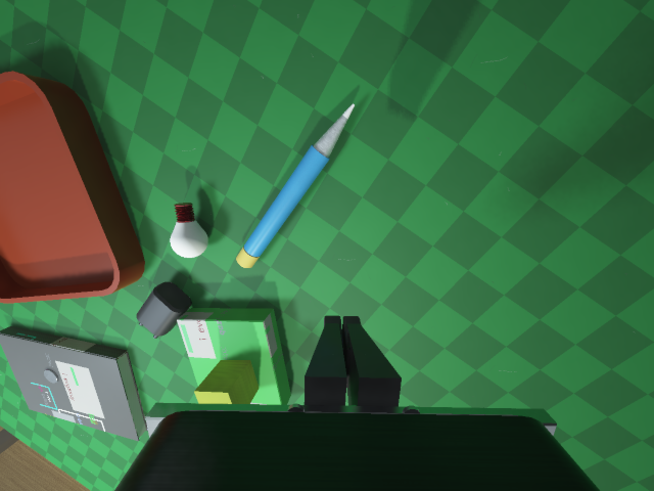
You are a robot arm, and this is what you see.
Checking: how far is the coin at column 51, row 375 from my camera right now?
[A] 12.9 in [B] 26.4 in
[A] 12.9 in
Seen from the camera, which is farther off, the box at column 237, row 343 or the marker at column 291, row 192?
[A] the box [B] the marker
[A] the box
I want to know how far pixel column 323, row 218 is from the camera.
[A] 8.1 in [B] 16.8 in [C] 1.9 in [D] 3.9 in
[A] 8.1 in
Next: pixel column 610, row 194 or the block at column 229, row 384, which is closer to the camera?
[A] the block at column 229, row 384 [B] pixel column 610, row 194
[B] pixel column 610, row 194
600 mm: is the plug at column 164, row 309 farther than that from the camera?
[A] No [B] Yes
[A] No
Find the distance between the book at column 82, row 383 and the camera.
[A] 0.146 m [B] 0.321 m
[B] 0.321 m
